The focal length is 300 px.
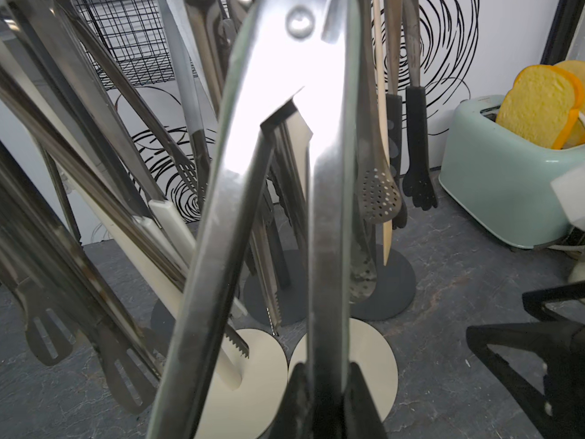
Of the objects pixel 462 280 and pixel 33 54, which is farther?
pixel 462 280

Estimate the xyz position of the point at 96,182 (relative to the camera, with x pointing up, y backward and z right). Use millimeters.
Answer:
(19, -167, -100)

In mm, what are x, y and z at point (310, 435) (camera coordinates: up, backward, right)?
(-48, -74, 5)

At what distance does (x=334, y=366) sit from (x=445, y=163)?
0.572 metres

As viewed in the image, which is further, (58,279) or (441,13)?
(441,13)

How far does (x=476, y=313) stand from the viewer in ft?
1.331

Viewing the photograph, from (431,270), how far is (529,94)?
282 millimetres

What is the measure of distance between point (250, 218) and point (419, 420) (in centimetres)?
37.2

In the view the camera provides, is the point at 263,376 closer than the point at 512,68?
Yes

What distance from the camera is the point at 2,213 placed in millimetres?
159

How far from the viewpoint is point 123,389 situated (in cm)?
22.3

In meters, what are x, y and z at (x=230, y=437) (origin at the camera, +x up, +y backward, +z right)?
(-0.234, -0.369, -0.068)

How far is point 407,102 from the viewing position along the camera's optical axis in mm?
263

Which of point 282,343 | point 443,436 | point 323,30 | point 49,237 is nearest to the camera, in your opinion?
point 323,30

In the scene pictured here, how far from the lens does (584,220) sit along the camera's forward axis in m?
0.143

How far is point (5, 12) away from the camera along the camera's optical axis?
130 mm

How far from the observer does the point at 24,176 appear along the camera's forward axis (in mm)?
159

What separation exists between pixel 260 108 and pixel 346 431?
73 mm

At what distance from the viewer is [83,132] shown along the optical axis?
0.537ft

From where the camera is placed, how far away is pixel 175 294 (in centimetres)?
21.8

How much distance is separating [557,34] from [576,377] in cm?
66.2

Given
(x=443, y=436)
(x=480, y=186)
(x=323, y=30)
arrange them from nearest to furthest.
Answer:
(x=323, y=30) < (x=443, y=436) < (x=480, y=186)

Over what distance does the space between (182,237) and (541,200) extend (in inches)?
18.10
